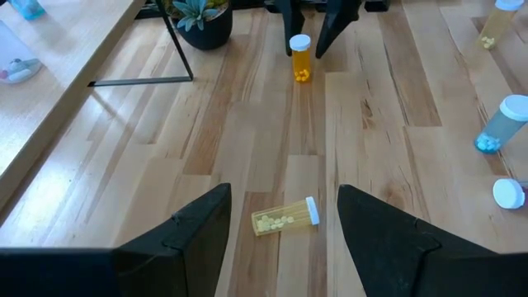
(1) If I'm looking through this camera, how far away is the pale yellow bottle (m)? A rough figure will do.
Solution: That's 0.27 meters.
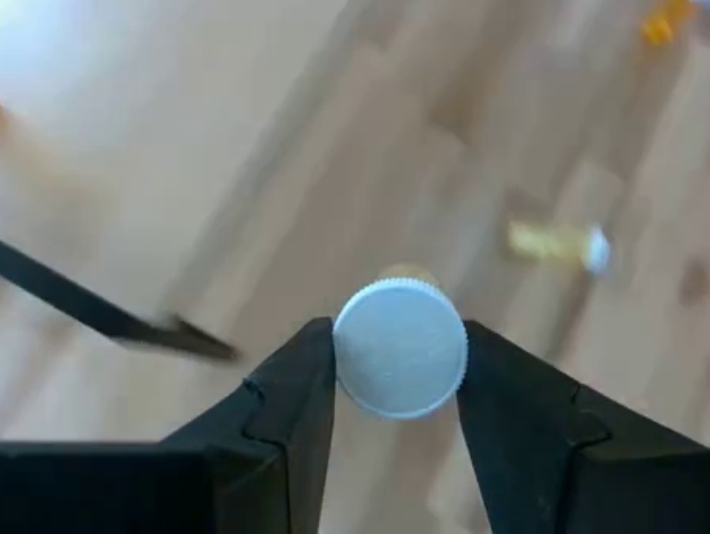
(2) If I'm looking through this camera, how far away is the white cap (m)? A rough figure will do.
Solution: That's 0.10 meters.
